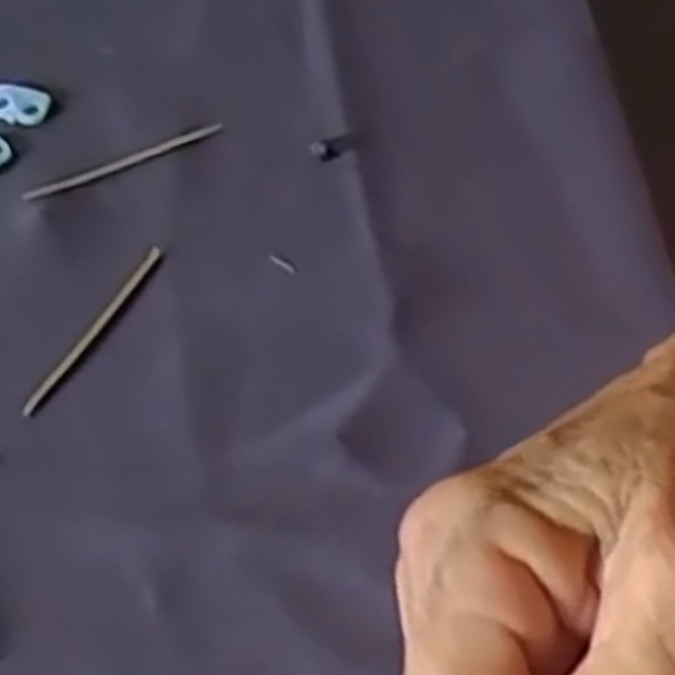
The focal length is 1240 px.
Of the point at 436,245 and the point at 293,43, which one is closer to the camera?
the point at 436,245

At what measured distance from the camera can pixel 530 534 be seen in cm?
21.1

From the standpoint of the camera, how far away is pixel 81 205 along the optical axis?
0.361m

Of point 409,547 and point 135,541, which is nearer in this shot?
point 409,547

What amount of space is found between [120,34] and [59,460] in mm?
148

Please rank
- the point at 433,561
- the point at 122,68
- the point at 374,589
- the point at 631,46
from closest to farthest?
the point at 433,561 → the point at 374,589 → the point at 122,68 → the point at 631,46

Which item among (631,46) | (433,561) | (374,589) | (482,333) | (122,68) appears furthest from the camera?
(631,46)

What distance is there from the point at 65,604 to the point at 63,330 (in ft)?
0.260

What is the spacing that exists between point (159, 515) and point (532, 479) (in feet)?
0.392

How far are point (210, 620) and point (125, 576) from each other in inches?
0.93

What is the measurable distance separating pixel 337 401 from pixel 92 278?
7.9 centimetres

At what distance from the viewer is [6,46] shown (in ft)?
1.279

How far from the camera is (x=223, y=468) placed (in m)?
0.313

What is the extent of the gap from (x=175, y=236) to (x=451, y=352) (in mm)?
86

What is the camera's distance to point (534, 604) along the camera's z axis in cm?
20.8

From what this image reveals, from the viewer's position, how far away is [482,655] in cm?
20.5

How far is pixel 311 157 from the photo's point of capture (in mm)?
369

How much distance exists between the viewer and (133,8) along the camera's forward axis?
0.398m

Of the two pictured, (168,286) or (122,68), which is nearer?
(168,286)

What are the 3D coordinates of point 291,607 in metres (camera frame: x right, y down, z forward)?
(-0.011, 0.065, 0.292)

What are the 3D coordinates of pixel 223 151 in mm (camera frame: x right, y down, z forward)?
(-34, -55, 372)

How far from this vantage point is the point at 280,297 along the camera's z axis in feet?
1.131

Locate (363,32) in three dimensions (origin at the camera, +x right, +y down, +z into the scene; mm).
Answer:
(8, -96, 398)
